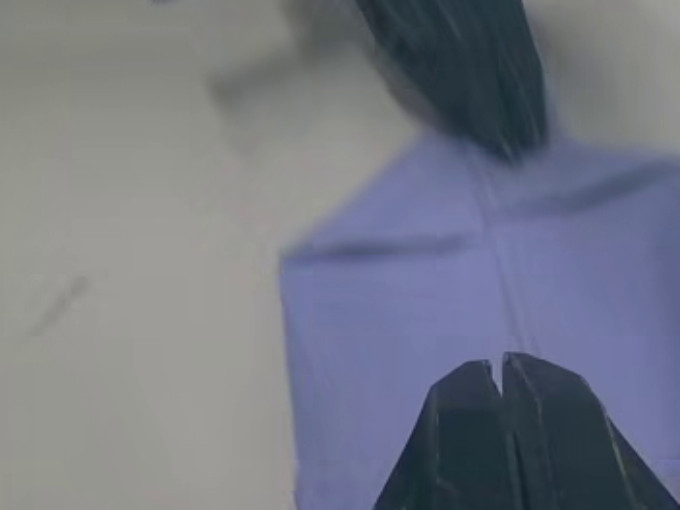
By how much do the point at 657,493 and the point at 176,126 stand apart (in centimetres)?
17.5

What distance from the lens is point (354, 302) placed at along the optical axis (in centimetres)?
16.7

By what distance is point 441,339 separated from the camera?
15.7cm

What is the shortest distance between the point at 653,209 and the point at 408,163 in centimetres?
6.1

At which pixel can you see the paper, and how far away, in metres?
(609, 286), 0.160 metres

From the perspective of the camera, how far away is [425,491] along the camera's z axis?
6.6cm

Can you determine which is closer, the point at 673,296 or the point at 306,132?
the point at 673,296

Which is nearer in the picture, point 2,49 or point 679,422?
point 679,422

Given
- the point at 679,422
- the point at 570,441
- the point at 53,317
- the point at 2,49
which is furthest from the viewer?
the point at 2,49

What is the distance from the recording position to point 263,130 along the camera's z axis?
0.209 meters

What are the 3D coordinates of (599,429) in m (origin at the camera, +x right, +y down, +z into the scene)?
(0.026, 0.017, 0.072)

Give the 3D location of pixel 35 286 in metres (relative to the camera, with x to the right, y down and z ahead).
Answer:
(-0.071, 0.008, 0.189)

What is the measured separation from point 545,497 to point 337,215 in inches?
4.93

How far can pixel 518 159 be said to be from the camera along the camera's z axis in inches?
7.21

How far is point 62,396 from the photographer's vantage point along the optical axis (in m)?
0.168

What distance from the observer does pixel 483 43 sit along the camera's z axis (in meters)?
0.174

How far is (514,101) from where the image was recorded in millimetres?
178

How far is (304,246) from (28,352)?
6.6 centimetres
